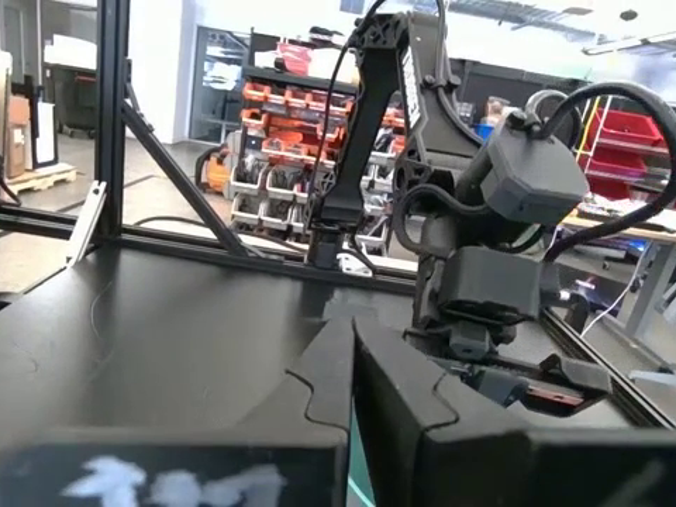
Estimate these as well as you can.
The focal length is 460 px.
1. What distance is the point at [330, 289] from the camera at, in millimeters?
Roughly 712 mm.
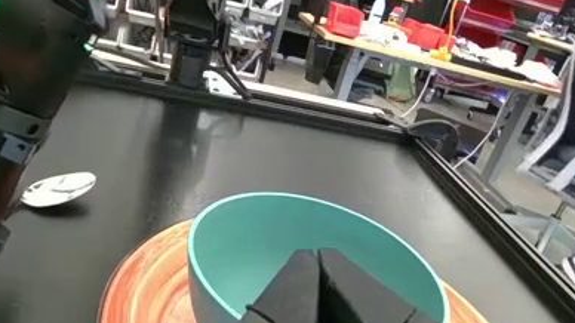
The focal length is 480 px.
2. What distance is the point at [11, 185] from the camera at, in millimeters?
Roughly 209 mm.
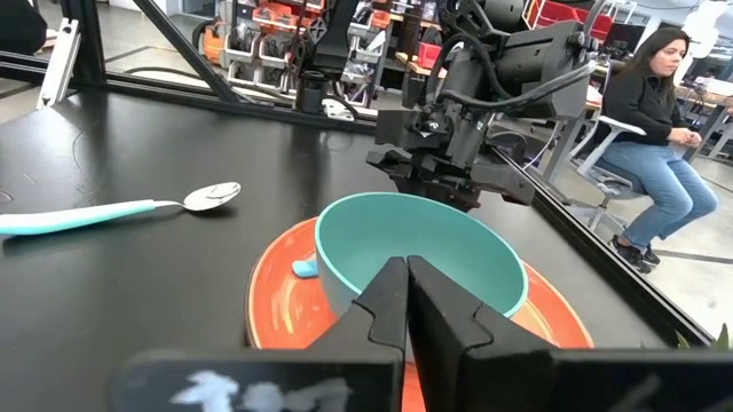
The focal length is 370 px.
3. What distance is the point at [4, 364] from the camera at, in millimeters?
Roughly 208 mm.
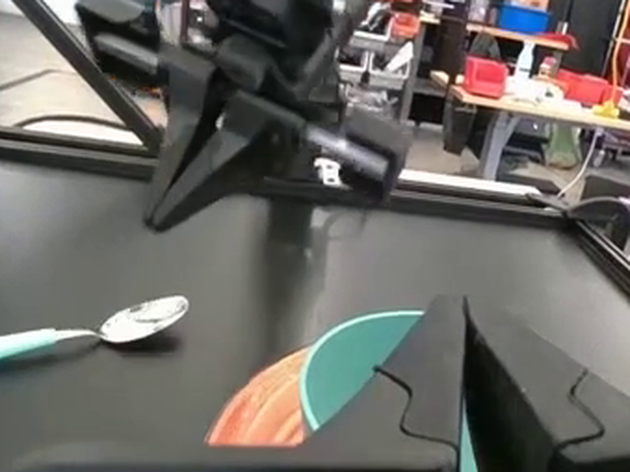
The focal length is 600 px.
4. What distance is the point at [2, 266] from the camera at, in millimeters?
Roughly 492 mm.
